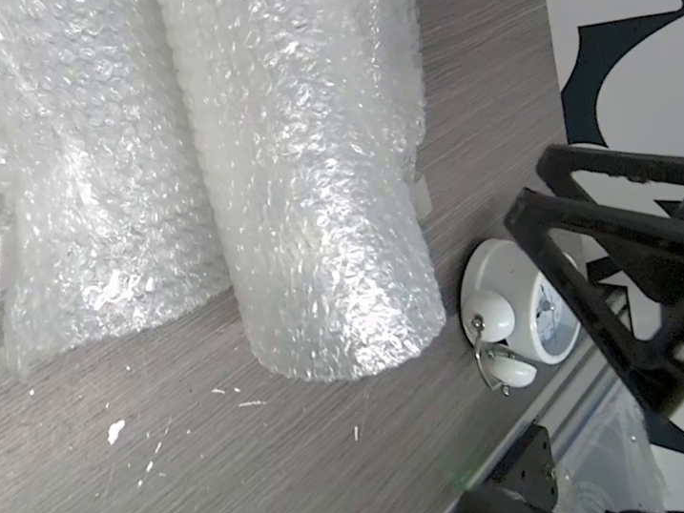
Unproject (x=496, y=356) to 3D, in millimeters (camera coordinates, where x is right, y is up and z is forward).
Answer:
(99, -62, 524)

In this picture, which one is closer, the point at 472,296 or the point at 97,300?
the point at 97,300

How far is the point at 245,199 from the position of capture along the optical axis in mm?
273

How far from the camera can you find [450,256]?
526 millimetres

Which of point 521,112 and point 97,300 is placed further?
point 521,112

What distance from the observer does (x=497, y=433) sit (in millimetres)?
593

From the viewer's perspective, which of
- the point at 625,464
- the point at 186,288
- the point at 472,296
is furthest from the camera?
the point at 625,464

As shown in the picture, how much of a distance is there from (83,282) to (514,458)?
430 millimetres

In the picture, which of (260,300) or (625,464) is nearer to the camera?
(260,300)

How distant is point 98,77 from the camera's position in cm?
25.8

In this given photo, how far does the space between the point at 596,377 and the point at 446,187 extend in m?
0.311

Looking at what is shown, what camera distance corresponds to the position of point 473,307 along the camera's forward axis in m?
0.518

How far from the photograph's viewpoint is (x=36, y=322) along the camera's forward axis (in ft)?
0.826

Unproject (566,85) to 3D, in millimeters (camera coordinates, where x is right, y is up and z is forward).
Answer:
(212, 167, 734)

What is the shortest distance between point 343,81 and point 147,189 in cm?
9.7

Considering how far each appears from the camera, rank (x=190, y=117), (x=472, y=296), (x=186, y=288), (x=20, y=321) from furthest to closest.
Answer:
(x=472, y=296) → (x=186, y=288) → (x=190, y=117) → (x=20, y=321)

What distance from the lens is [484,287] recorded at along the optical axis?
520mm

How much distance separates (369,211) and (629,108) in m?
0.507

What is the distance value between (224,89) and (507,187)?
1.223 ft

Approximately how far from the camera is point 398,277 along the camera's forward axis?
29.9 cm

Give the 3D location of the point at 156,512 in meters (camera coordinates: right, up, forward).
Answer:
(-0.092, -0.118, 0.320)

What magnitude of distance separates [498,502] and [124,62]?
0.749 ft

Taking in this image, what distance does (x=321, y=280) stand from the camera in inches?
11.18
